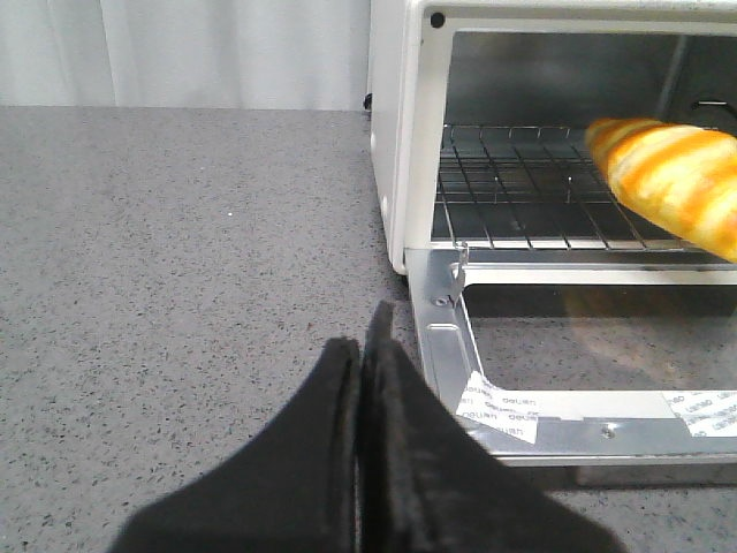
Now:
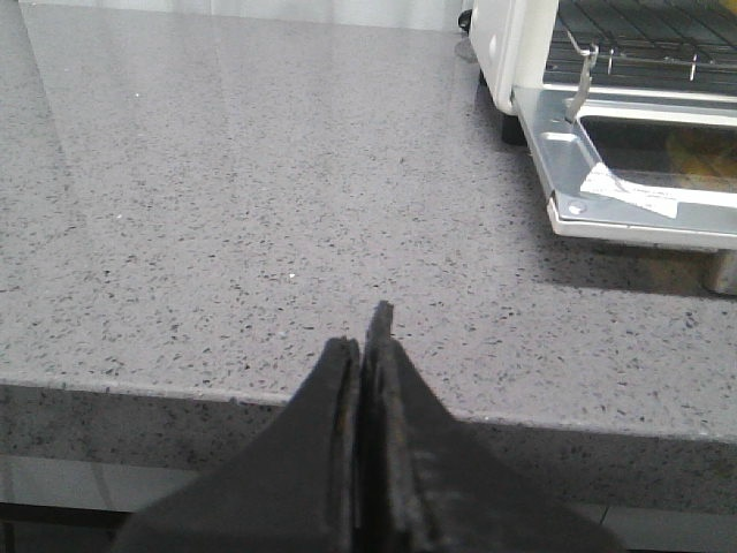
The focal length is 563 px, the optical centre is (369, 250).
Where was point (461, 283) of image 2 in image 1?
hidden
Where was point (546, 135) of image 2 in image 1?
[430, 327]
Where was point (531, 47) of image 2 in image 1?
[417, 219]
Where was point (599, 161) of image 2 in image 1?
[474, 367]
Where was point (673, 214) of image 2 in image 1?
[532, 439]
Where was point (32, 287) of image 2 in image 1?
out of view
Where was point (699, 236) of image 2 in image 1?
[554, 461]
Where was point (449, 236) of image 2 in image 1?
hidden
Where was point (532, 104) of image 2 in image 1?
[420, 276]
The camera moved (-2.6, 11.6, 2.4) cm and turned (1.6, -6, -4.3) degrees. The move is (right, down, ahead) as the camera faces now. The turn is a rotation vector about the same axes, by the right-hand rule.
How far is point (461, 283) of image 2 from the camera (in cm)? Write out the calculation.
Same point in image 1: hidden, so can't triangulate
Depth ≈ 24.3 cm
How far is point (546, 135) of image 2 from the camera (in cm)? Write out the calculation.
Same point in image 1: (430, 327)
Lens distortion: small
With the camera's turn undone = (430, 327) rotated by (-1.6, 6, 4.3) degrees = (484, 351)
Parallax in y = 351 - 135 = 216 px
Pixels from centre = 351 - 250 = 101 px
Depth = (focal length * move down - pixels from centre * move ahead) / parallax = (563 * 11.6 - 101 * 2.4) / 216 = (6530.8 - 242.4) / 216 = 6288.4 / 216 = 29.1 cm
